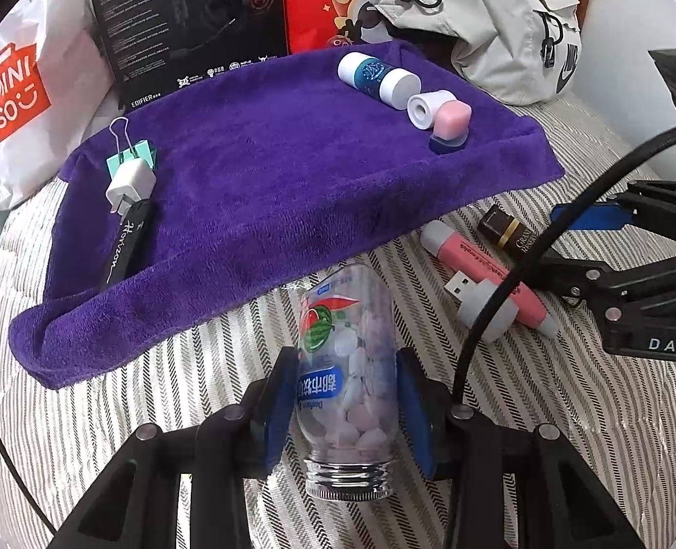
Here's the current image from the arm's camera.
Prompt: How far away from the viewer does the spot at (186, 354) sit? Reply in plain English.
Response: It's roughly 127 mm from the lens.

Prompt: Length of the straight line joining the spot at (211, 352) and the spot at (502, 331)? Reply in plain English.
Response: approx 134 mm

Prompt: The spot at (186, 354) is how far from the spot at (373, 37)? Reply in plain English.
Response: Around 368 mm, point to point.

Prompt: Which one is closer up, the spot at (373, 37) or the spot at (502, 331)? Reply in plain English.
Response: That would be the spot at (502, 331).

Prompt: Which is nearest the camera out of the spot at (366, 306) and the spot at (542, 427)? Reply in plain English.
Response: Closer: the spot at (542, 427)

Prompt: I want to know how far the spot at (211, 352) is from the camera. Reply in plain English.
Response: 128 mm from the camera.

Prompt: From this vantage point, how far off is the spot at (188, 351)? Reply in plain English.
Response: About 128 mm.

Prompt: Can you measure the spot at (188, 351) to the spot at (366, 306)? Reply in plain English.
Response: Around 90 mm, point to point.

